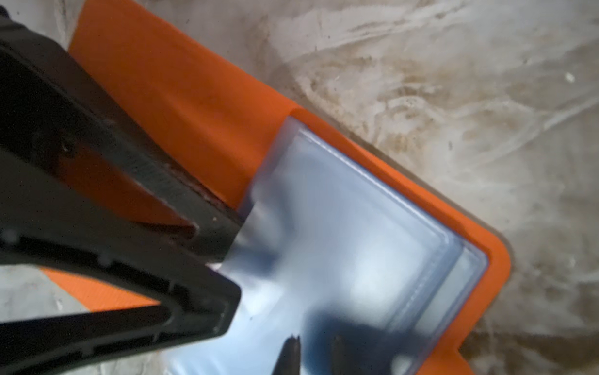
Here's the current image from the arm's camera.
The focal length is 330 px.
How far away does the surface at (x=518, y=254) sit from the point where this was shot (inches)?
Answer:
3.3 in
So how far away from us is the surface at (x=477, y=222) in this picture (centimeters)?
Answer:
8.8 cm
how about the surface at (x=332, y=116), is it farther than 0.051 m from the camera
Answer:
yes
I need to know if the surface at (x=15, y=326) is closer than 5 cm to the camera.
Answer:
no
